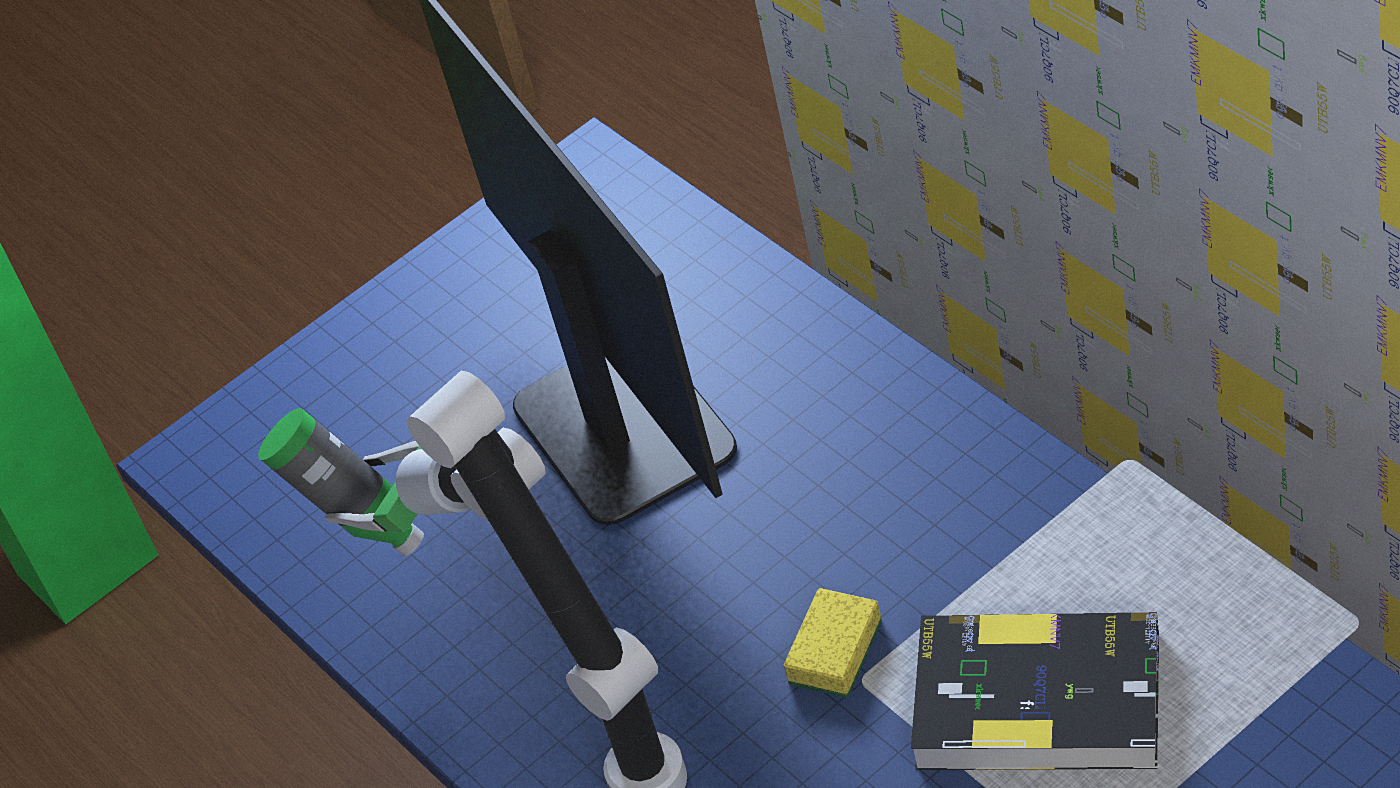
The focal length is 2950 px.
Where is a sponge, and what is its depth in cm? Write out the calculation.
Position in the image: (833, 643)
Opposite edges: (812, 689), (853, 595)
Apparent size = sqrt((853 - 812)^2 + (689 - 595)^2) = 103 px
Real size: about 10.1 cm
Depth = focal length * real size / apparent size = 2950 * 10.1 / 103 = 289.3 cm
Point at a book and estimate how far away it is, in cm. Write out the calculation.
Position in the image: (1037, 692)
Opposite edges: (915, 692), (1157, 690)
Apparent size = sqrt((1157 - 915)^2 + (692 - 690)^2) = 242 px
Real size: about 22.2 cm
Depth = focal length * real size / apparent size = 2950 * 22.2 / 242 = 270.6 cm
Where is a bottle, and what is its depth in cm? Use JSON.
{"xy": [330, 475], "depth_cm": 277.7}
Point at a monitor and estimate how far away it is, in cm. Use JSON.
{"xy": [586, 310], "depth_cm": 288.5}
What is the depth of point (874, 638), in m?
2.827
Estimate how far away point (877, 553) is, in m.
2.895
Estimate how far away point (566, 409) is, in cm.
308.0
